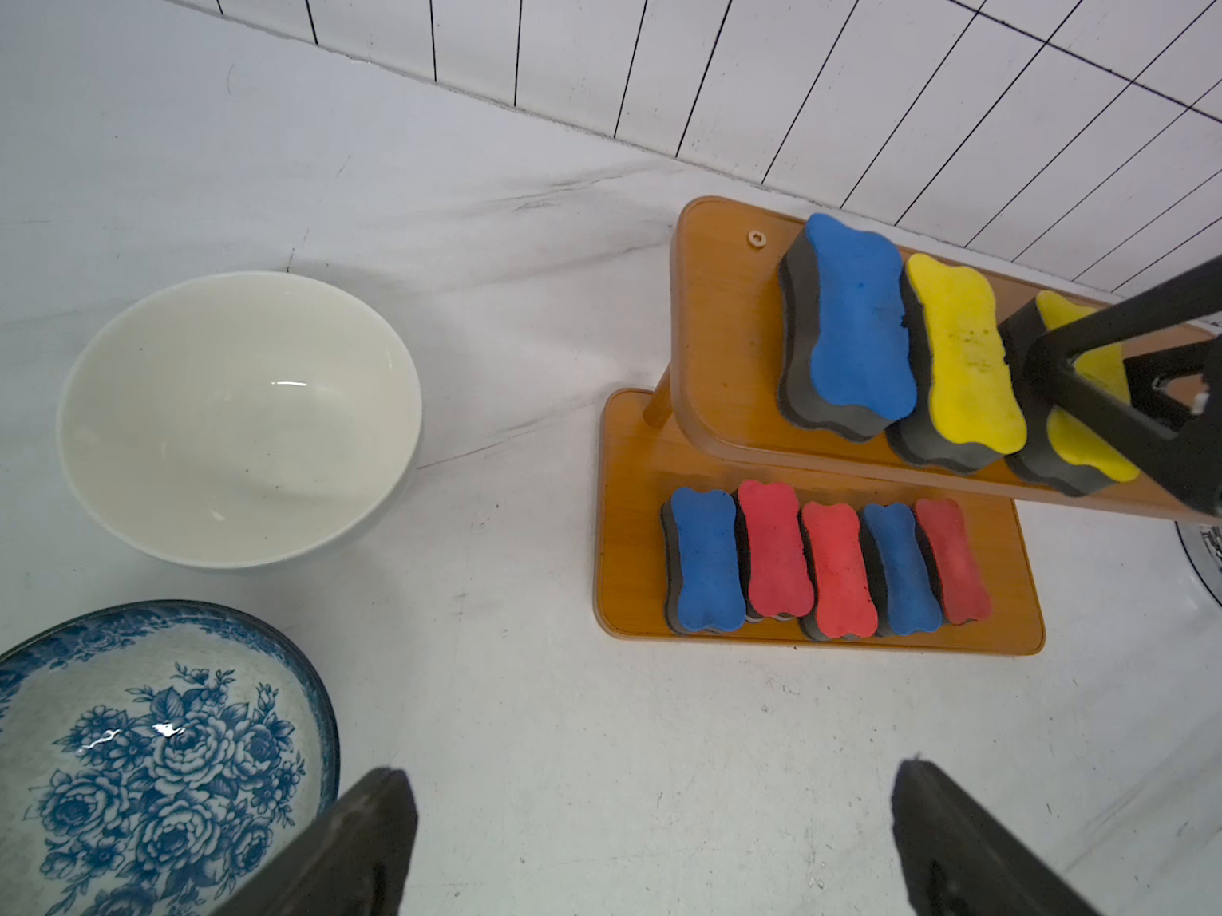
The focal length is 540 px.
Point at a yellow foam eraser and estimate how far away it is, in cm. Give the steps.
Pixel: (974, 413)
Edge pixels: (939, 262), (983, 445)
Size in the image = sqrt((983 - 939)**2 + (445 - 262)**2) = 188 px
Physical size ~ 6.4 cm
Depth = focal length * physical size / size in the image = 540 * 6.4 / 188 = 18.4 cm
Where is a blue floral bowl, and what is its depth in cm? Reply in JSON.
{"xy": [118, 769], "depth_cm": 19.8}
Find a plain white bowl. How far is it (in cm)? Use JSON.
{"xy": [240, 396], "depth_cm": 25.3}
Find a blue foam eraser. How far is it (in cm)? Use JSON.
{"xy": [911, 603], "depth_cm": 29.4}
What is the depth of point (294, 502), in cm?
25.0
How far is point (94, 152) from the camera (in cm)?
28.5
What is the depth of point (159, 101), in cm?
30.5
